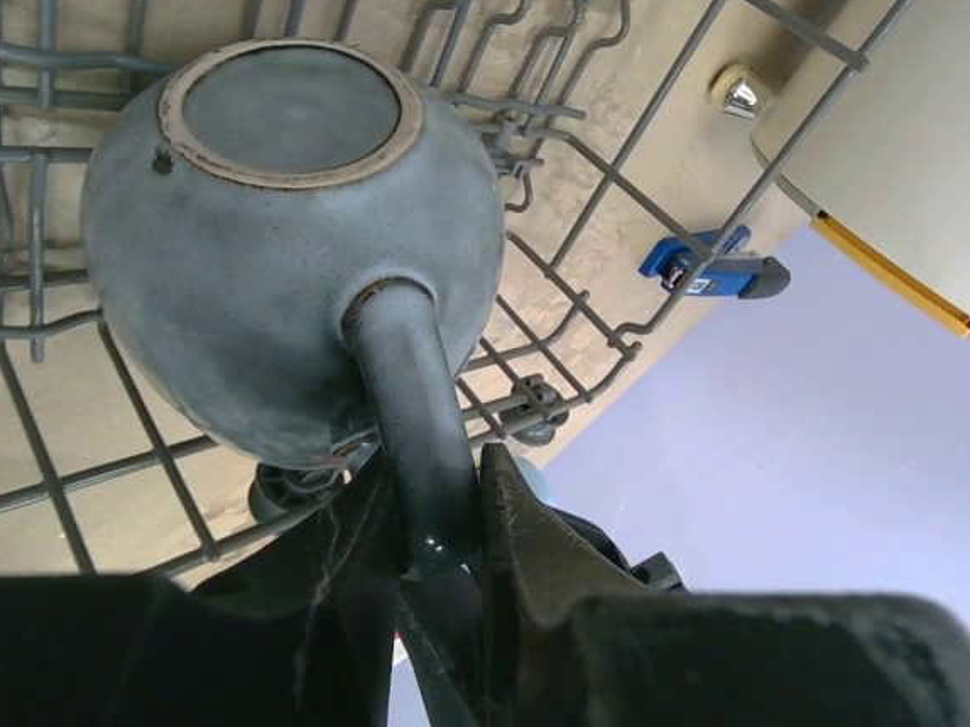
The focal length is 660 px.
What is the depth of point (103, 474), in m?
0.185
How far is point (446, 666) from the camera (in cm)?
15.5
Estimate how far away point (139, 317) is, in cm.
12.5
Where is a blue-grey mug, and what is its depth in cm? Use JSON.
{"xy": [266, 254], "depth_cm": 11.9}
